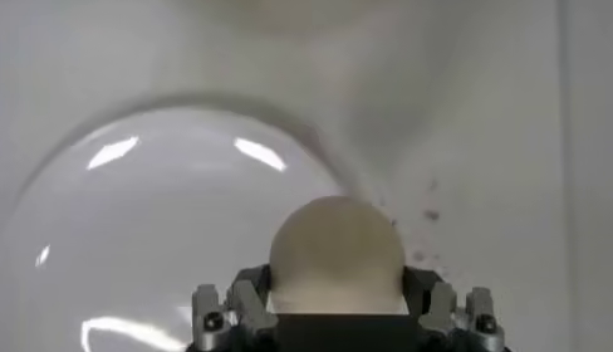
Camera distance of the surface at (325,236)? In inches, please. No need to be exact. That's 8 inches.
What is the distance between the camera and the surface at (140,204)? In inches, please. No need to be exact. 14 inches or so.
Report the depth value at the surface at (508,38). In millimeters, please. Roughly 432 millimeters.
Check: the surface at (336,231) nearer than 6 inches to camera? no
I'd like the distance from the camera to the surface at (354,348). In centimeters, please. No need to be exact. Roughly 14 centimeters from the viewpoint.
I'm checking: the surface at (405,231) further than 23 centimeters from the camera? yes
